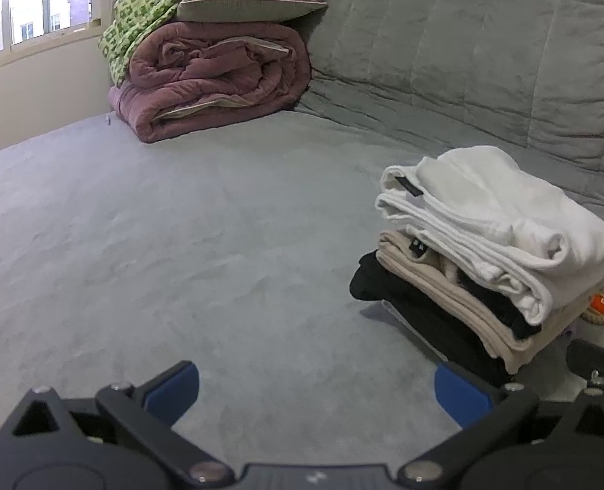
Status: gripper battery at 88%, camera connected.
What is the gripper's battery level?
88%

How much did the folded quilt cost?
I can't tell its price from the photo.

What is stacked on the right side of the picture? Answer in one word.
Clothes

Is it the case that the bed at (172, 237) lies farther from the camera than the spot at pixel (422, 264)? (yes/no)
Yes

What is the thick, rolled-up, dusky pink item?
A folded quilt

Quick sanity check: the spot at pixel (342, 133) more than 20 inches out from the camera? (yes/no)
Yes

